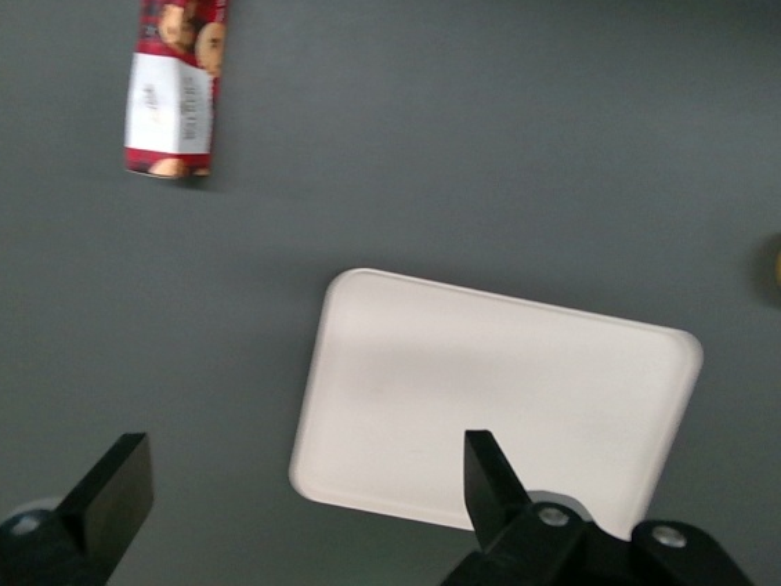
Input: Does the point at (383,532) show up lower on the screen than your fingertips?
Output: yes
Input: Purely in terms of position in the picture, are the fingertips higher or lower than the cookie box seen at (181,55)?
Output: lower
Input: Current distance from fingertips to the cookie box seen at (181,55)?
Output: 382 millimetres
